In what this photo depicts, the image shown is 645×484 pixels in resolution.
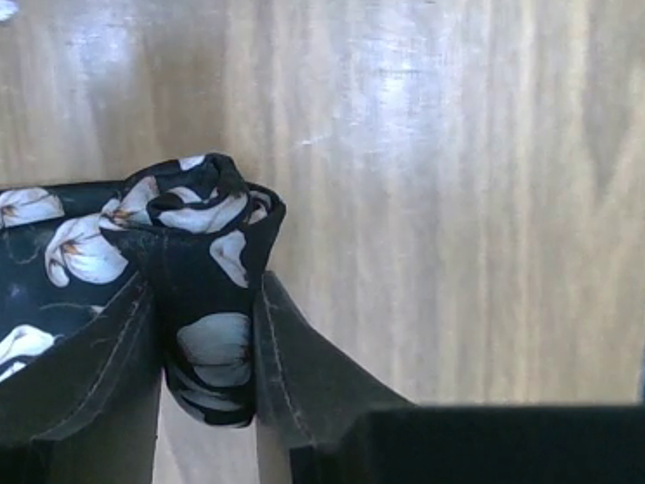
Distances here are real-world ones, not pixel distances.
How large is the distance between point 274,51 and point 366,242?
0.159 feet

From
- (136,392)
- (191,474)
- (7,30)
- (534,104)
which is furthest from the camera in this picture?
(191,474)

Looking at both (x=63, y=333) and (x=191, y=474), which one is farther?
(x=191, y=474)

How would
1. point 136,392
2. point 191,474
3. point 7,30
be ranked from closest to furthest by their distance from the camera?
point 136,392
point 7,30
point 191,474

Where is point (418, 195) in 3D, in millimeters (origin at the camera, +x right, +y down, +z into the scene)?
(21, -11, 157)

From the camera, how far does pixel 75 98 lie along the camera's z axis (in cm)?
13.8

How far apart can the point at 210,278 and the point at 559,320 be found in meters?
0.096

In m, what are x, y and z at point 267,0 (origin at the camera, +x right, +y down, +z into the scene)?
(-0.011, -0.050, 0.137)

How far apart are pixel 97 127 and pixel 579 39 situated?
0.105 m

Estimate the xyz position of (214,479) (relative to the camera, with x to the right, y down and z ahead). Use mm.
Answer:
(-29, 62, 179)

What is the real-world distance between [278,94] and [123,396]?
2.95 inches

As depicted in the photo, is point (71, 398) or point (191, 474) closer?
point (71, 398)

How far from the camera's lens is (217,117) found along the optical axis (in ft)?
0.473

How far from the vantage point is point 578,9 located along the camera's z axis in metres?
0.146

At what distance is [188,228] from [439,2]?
7.1 cm

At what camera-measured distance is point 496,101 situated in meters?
0.151

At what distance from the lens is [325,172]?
15.2 centimetres

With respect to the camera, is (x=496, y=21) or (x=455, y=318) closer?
(x=496, y=21)

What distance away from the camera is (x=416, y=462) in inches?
1.32

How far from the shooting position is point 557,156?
158 millimetres

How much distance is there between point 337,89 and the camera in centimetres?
14.5

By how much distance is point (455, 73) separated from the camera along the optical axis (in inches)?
5.81

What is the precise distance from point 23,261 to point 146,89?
46 mm
